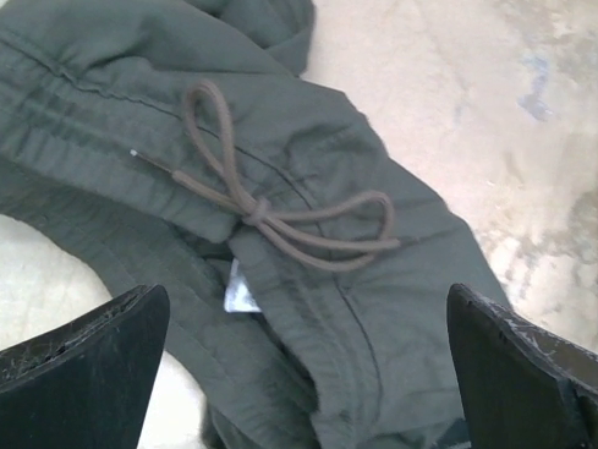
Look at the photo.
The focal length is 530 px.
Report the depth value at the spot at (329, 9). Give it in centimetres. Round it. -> 37 centimetres
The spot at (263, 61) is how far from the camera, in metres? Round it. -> 0.27 metres
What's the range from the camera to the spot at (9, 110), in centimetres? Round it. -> 22 centimetres
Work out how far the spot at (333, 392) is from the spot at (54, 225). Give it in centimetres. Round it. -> 17 centimetres
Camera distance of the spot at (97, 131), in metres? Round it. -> 0.23 metres
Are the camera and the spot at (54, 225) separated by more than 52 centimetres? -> nope
